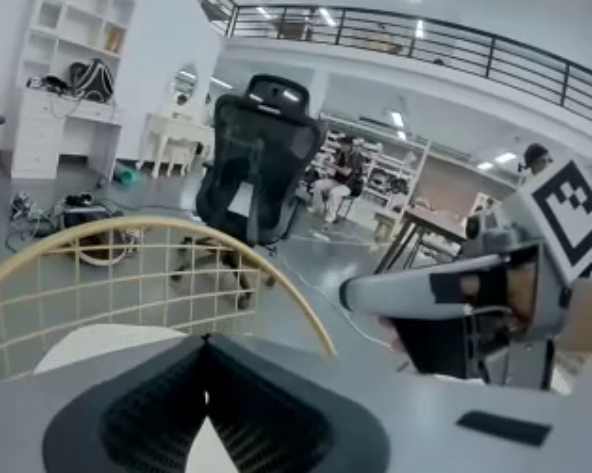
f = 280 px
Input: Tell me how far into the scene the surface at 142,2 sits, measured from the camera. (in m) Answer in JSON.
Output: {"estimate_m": 2.06}
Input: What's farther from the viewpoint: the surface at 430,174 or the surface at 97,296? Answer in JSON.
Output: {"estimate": "surface at 430,174"}
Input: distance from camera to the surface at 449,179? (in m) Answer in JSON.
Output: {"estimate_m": 7.68}
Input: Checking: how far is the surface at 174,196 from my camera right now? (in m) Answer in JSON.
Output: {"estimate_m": 2.62}
